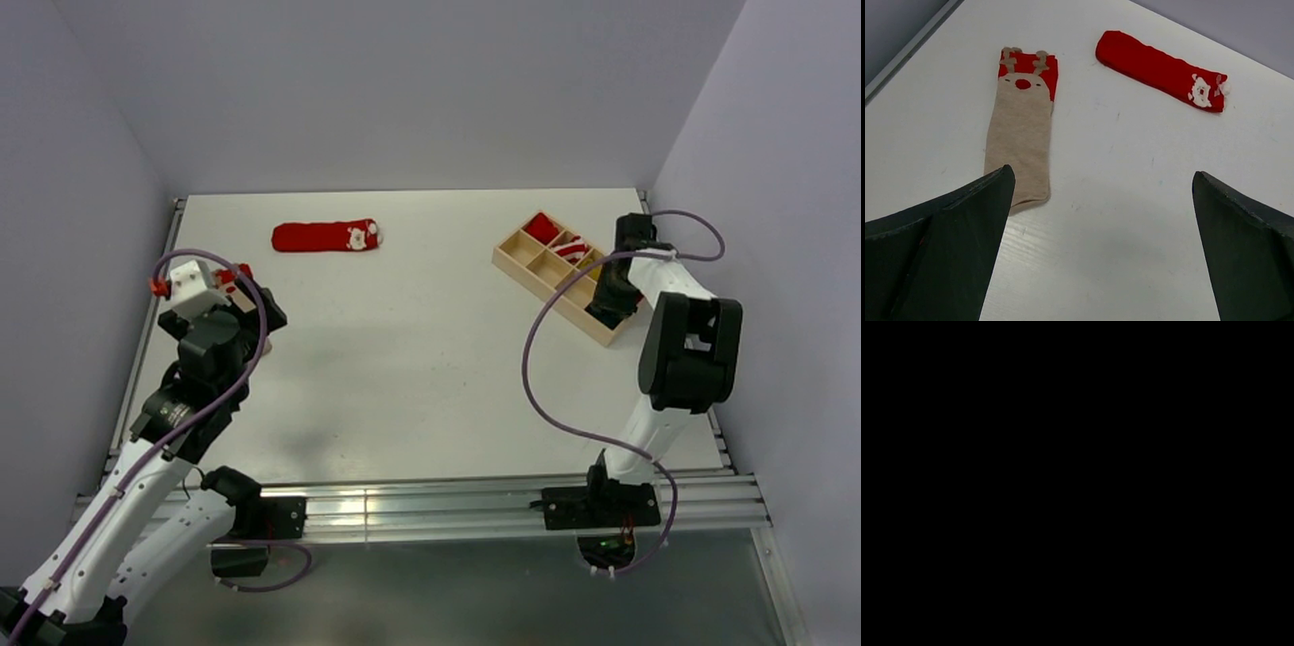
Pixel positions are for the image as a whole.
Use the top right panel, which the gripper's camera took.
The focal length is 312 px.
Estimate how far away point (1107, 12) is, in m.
0.57
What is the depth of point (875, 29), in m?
0.41
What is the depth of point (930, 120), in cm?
39.5
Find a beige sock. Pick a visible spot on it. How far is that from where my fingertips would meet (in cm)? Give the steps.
Where the fingertips would meet: at (1102, 176), depth ≈ 14.9 cm
Beige sock: at (1020, 142), depth ≈ 40.2 cm
Ahead = object depth - fingertip depth = 40.2 - 14.9 = 25.3 cm
Right of the fingertips ≈ -11.7 cm
Down from the fingertips ≈ -1.5 cm
Straight-line distance = √(ahead² + right² + down²) = √(25.3² + (-11.7)² + (-1.5)²) = 27.9 cm
